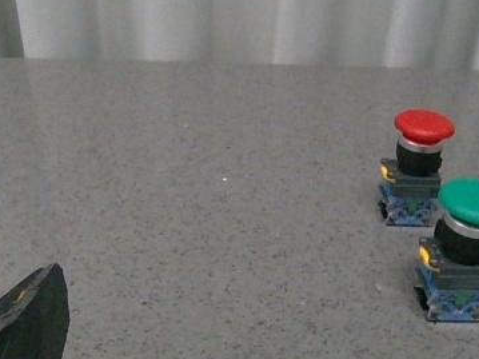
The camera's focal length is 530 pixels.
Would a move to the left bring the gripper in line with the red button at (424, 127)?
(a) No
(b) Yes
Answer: a
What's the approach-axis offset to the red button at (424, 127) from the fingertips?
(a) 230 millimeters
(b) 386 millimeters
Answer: a
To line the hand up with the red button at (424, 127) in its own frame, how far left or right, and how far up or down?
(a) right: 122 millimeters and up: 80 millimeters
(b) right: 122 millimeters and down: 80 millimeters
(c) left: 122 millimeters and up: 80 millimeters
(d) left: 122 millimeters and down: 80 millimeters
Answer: b
